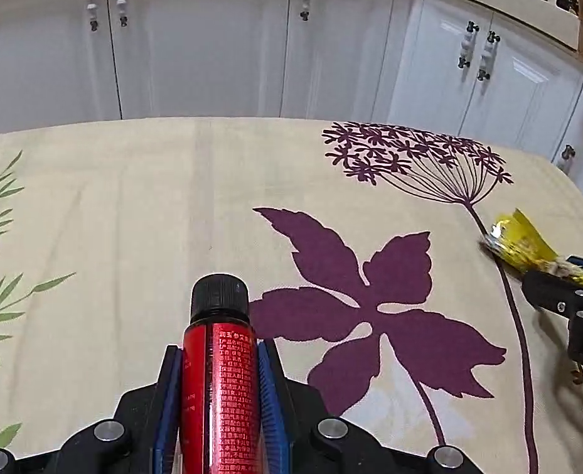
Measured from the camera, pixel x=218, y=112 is 993 millimetres away.
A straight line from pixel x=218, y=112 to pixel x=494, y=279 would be 928 millimetres long.
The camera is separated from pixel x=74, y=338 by 133 millimetres.
